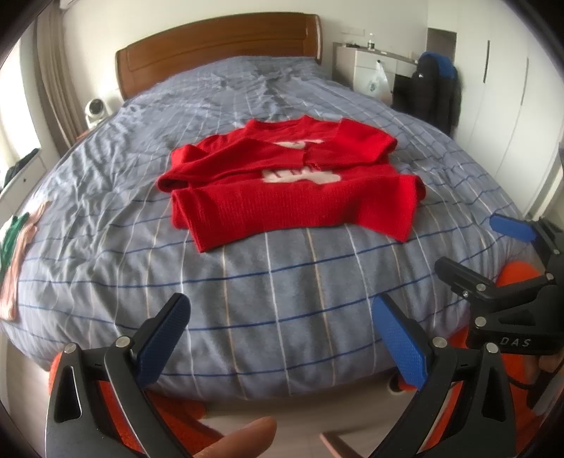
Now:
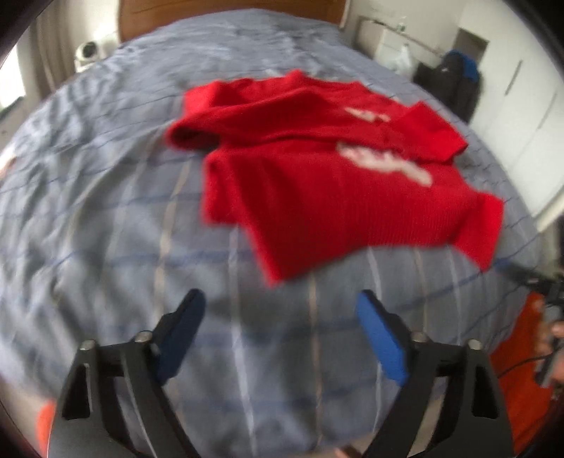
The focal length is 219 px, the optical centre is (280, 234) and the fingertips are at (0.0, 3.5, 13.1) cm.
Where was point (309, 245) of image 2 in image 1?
[222, 232]
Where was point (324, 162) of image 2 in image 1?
[232, 186]
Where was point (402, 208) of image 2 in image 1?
[285, 203]
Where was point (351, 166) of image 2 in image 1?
[250, 185]
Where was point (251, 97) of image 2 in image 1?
[213, 150]
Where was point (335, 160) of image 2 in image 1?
[240, 185]
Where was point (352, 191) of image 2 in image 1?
[247, 200]
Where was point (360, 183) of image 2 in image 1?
[254, 195]
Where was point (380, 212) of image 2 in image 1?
[270, 209]
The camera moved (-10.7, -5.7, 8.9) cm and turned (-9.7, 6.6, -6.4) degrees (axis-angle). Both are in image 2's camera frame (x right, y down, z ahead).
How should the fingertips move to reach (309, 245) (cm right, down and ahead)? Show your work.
Same point in image 1: (222, 232)
Lens distortion: small
Without the rotation = (222, 232) rotated by (9.7, -6.6, 6.4) degrees = (195, 185)
Shift in x = 195 − 309 = -114 px
Pixels from centre = 195 − 280 = -85 px
Depth = (focal length × move right − pixels from centre × move ahead) ÷ shift = (219 × (-10.7) − (-85) × 8.9) ÷ (-114) = (-2343.3 − (-756.5)) ÷ (-114) = -1586.8 ÷ (-114) = 13.9 cm
Right of the camera = (x − centre x) × depth ÷ focal length = (309 − 280) × 13.9 ÷ 219 = 1.8 cm
Down from the camera = (y − centre y) × depth ÷ focal length = (245 − 234) × 13.9 ÷ 219 = 0.7 cm
From the fingertips = (right, down, depth) − fingertips = (1.8, 0.7, 13.9) − (0.0, 3.5, 13.1) = (1.8, -2.8, 0.8) cm
Between the fingers? no
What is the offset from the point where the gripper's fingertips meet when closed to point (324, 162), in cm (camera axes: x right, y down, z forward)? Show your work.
Same point in image 1: (232, 186)
Lens distortion: small
Without the rotation = (232, 186) rotated by (9.7, -6.6, 6.4) degrees = (210, 136)
Shift in x = 210 − 324 = -114 px
Pixels from centre = 210 − 280 = -70 px
Depth = (focal length × move right − pixels from centre × move ahead) ÷ shift = (219 × (-10.7) − (-70) × 8.9) ÷ (-114) = (-2343.3 − (-623)) ÷ (-114) = -1720.3 ÷ (-114) = 15.1 cm
Right of the camera ≈ 3.2 cm
Down from the camera ≈ -5.2 cm
From the fingertips = (right, down, depth) − fingertips = (3.2, -5.2, 15.1) − (0.0, 3.5, 13.1) = (3.2, -8.7, 2.0) cm
Between the fingers? no
